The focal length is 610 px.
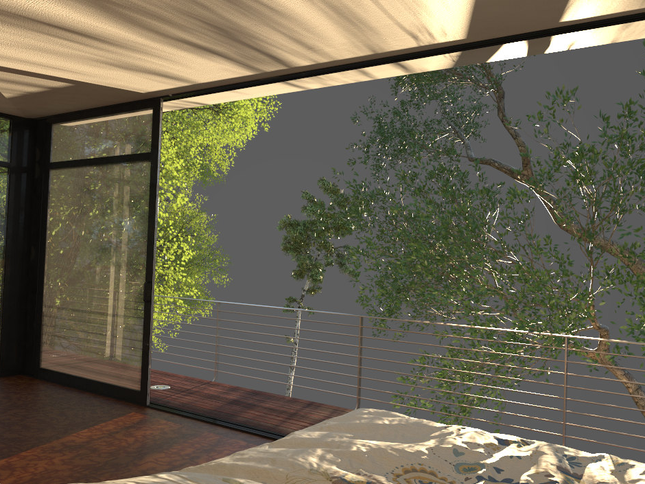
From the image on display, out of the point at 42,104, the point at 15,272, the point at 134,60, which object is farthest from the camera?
the point at 15,272

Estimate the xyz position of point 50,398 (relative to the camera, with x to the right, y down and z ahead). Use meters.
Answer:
(-2.23, 1.29, 5.12)

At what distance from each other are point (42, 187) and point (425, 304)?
6838mm

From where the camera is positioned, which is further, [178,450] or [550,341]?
[550,341]

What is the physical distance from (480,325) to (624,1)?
4954mm

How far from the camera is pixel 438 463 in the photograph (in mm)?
1950

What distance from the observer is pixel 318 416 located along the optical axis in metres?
4.72

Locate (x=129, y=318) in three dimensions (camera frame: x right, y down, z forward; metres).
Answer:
(-1.59, 0.63, 5.10)

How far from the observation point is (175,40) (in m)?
3.08

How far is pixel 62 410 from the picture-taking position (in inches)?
188

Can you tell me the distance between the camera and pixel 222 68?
387 centimetres

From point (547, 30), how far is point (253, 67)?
1.79m

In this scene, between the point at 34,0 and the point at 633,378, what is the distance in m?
9.69

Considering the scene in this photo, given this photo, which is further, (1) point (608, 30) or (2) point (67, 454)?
(2) point (67, 454)

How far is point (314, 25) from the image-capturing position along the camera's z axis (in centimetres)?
289

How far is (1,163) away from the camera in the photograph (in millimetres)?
5858

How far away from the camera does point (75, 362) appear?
5.53 metres

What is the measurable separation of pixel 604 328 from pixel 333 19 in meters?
7.73

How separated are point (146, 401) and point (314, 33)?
3.27m

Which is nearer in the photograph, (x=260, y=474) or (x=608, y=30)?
(x=260, y=474)

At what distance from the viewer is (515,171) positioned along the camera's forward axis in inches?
311

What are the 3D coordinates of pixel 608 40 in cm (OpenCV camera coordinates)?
(173, -121, 357)

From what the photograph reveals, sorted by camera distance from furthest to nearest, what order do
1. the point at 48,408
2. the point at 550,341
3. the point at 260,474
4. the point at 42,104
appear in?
the point at 550,341 > the point at 42,104 > the point at 48,408 > the point at 260,474
